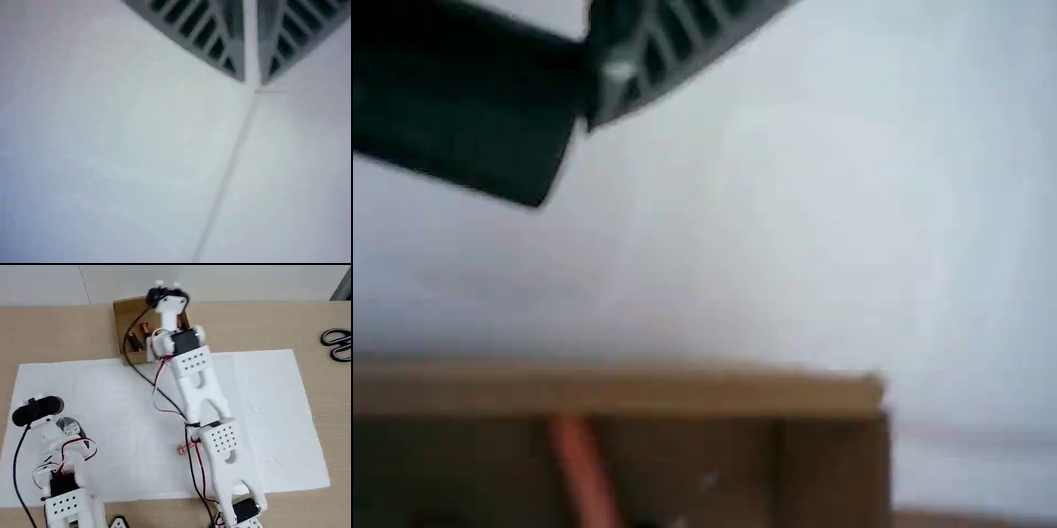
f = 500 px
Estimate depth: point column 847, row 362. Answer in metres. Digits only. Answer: 0.208
